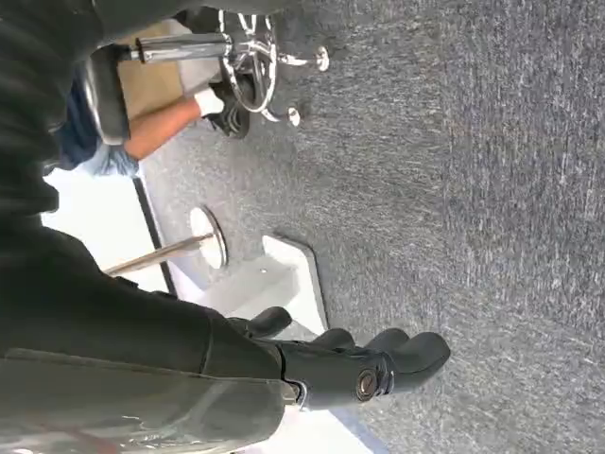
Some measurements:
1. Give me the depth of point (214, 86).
About 120 cm.
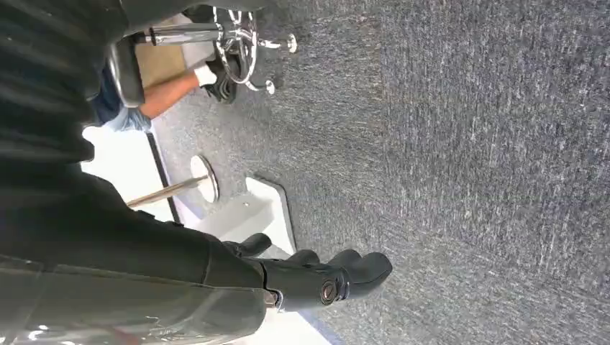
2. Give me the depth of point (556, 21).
About 41 cm.
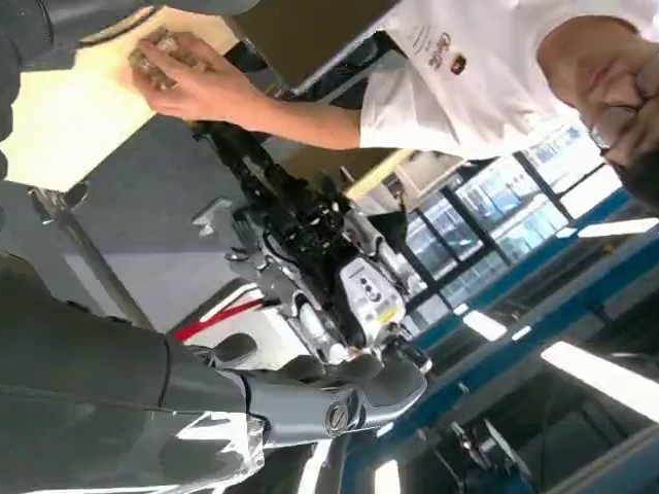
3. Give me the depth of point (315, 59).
About 28 cm.
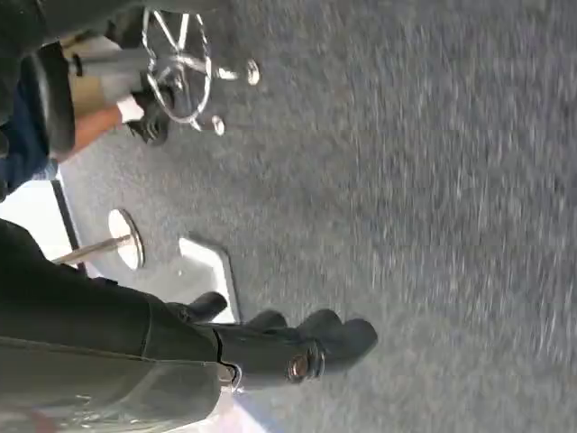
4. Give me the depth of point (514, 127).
About 50 cm.
